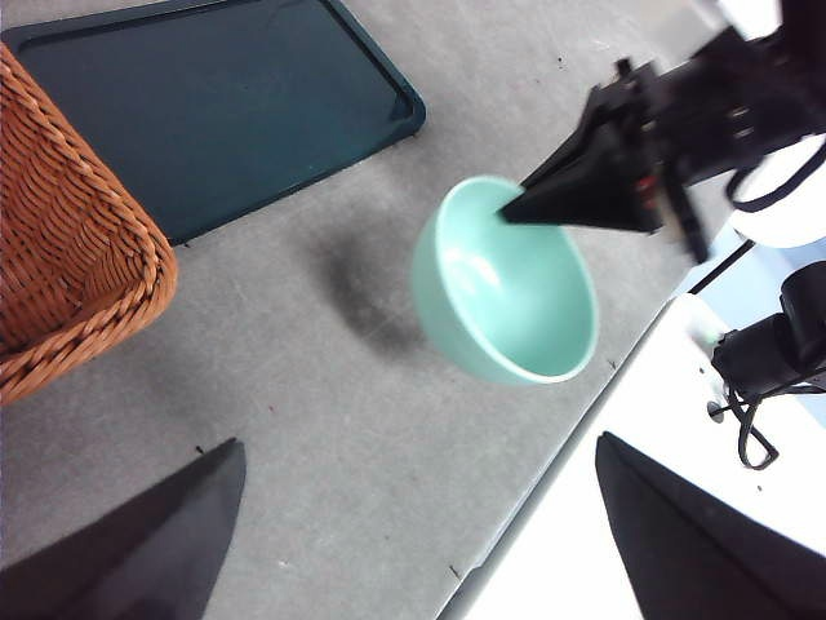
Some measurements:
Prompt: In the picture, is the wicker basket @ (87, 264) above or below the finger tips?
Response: Above

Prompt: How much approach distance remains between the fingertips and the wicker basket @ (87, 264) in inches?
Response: 6.9 in

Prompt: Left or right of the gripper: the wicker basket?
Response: Left

